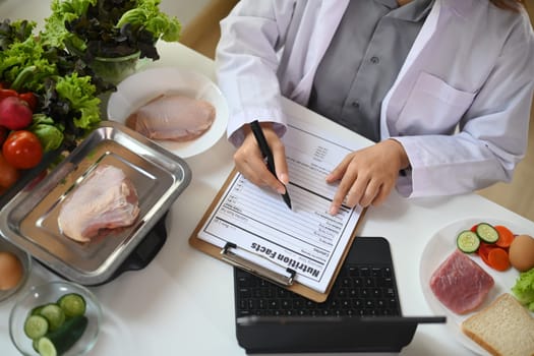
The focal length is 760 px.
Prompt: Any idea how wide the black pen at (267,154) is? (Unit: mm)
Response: 14 millimeters wide.

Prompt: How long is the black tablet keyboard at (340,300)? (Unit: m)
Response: My estimate is 0.234 meters.

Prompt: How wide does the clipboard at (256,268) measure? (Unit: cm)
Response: Roughly 21.7 centimeters.

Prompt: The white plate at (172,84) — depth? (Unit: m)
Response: Close to 1.296 meters.

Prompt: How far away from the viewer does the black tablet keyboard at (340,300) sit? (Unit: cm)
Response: Roughly 112.4 centimeters from the viewpoint.

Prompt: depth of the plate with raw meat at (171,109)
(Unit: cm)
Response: It's about 125.1 centimeters away.

